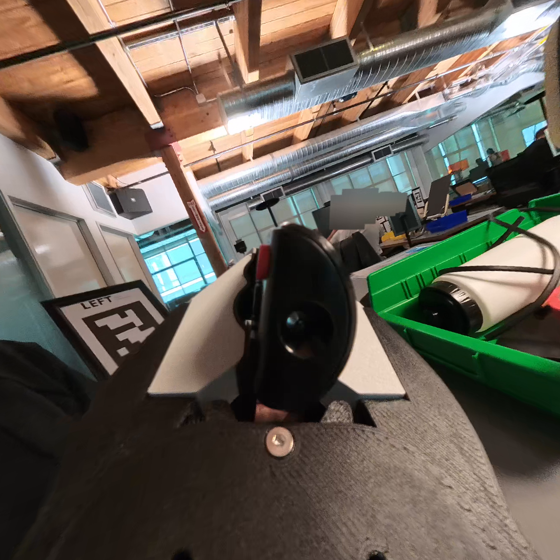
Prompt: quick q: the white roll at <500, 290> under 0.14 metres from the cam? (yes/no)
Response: No.

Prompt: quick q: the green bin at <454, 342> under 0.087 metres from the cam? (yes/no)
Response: No.

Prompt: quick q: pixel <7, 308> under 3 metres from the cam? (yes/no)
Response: Yes.

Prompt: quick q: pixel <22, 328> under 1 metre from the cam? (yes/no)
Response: No.

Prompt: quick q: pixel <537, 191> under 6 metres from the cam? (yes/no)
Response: Yes.

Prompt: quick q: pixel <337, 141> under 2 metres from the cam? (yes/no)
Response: No.

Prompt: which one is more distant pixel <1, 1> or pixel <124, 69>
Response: Of pixel <1, 1> and pixel <124, 69>, the camera is farther from pixel <124, 69>.

